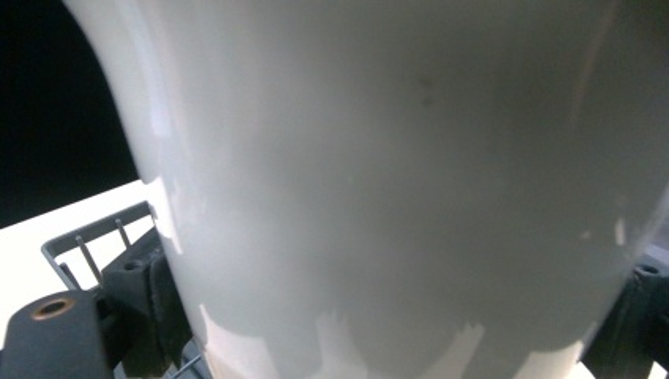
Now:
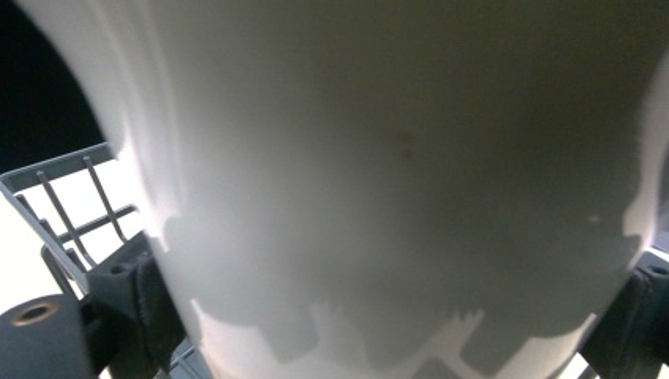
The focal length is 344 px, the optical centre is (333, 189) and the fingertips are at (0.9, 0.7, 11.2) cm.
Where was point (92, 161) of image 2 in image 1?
[122, 223]
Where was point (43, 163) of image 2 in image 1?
[81, 228]
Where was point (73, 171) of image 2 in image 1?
[106, 232]
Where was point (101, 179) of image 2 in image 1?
[129, 236]
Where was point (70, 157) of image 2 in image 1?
[104, 220]
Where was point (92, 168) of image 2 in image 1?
[122, 228]
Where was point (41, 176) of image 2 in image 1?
[79, 240]
